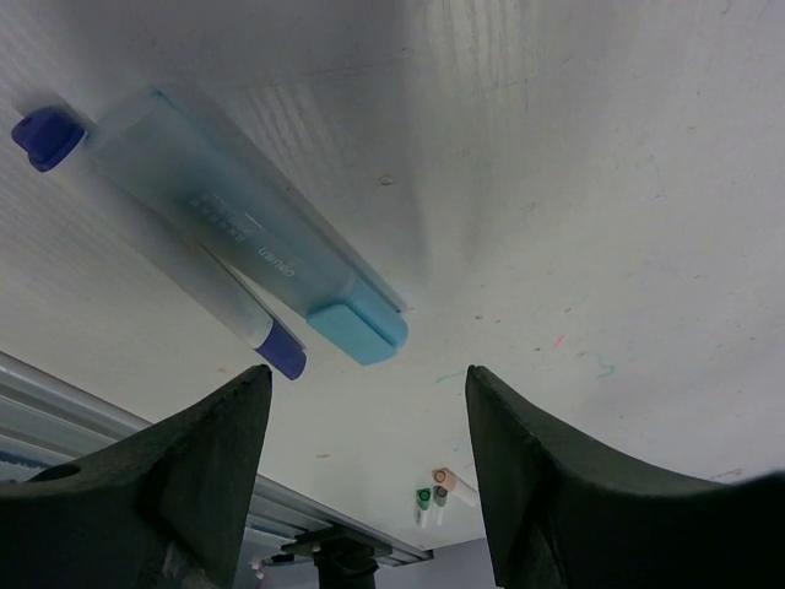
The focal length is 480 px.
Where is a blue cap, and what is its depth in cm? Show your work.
Position in the image: (47, 134)
Opposite edges: (28, 152), (67, 114)
Size in pixels = √((67 − 28)² + (152 − 114)²) = 54 px
Physical size ≈ 1.1 cm
Depth = focal length × physical size / size in pixels = 480 × 1.1 / 54 = 9.8 cm
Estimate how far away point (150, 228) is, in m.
0.120
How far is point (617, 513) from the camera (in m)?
0.055
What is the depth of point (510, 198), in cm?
14.5
